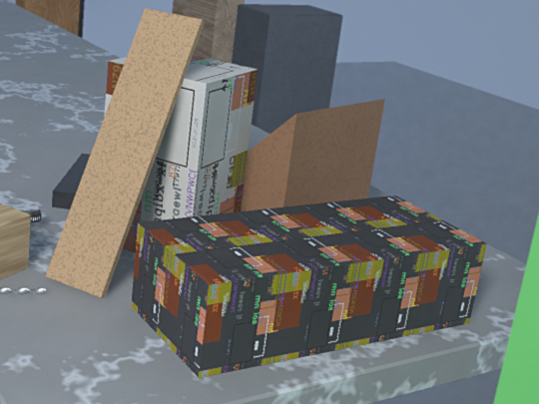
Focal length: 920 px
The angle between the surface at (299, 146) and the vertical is 0 deg.
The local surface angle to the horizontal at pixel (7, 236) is 90 deg.
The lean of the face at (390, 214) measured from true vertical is 90 deg.
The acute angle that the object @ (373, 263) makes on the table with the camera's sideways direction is 33 deg.
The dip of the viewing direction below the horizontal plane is 20 deg.
